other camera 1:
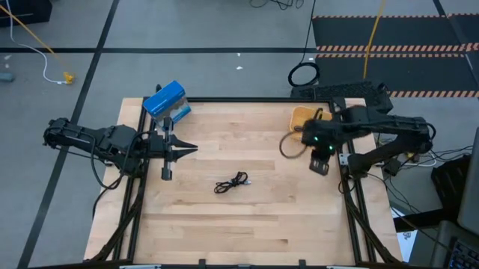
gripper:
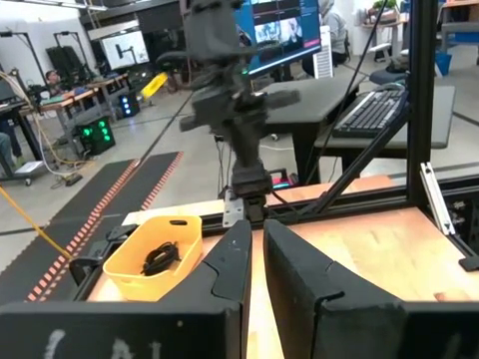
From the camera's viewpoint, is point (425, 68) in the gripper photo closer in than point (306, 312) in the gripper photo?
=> No.
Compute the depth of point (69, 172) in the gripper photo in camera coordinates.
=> 3.91 m.
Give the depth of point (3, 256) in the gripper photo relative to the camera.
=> 2.45 m.
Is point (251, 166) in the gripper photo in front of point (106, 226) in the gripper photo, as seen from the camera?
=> Yes.
